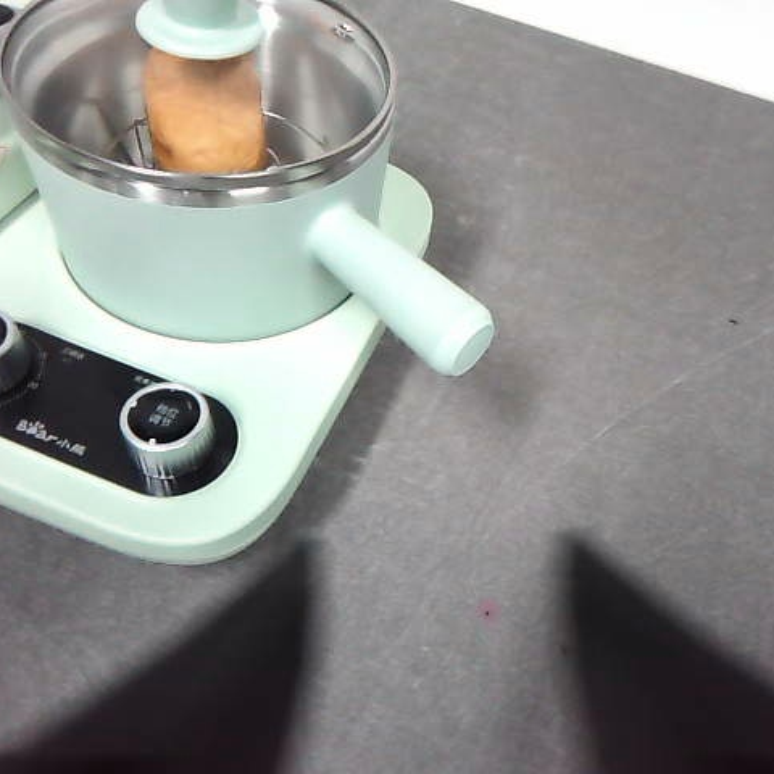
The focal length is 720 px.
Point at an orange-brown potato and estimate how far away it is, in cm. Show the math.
Position in the image: (203, 116)
Edge pixels: (149, 114), (260, 105)
Span in pixels = √((260 - 149)² + (114 - 105)²) = 111 px
Physical span ≈ 4.6 cm
Depth = focal length · physical span / span in pixels = 720 · 4.6 / 111 = 29.8 cm
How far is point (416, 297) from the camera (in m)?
0.279
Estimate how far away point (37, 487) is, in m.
0.280
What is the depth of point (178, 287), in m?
0.304
